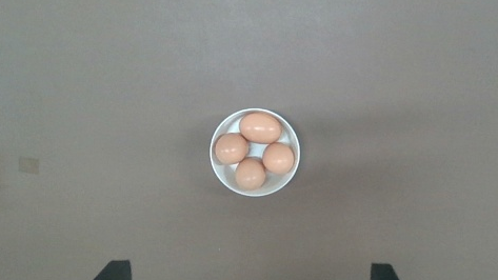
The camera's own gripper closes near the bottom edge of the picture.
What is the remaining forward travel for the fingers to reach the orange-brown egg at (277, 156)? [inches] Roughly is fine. 15 in
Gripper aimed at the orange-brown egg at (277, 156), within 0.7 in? no
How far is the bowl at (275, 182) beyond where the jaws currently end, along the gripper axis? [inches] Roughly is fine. 15 in
